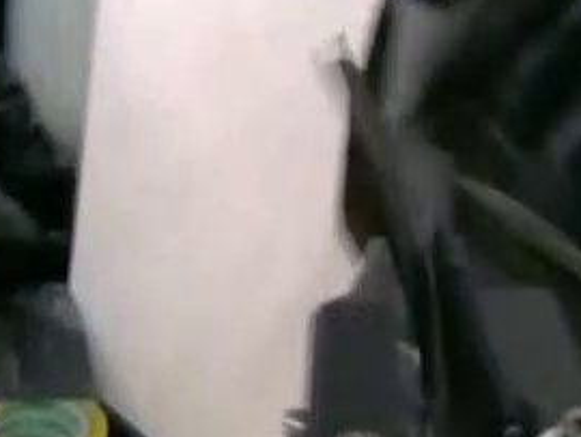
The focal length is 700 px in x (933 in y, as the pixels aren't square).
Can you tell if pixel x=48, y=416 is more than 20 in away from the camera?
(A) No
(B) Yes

(B) Yes

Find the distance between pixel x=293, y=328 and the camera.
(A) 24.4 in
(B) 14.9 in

(A) 24.4 in

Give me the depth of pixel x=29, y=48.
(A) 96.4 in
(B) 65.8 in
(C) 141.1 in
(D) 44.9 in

(D) 44.9 in

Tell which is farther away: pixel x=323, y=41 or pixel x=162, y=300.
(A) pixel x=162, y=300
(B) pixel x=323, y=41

(A) pixel x=162, y=300

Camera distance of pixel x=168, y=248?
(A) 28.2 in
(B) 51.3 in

(A) 28.2 in

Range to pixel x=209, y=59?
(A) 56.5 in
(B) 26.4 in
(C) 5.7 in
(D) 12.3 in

(B) 26.4 in

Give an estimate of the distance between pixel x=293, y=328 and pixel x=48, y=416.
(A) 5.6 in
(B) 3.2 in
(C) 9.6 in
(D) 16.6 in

(C) 9.6 in

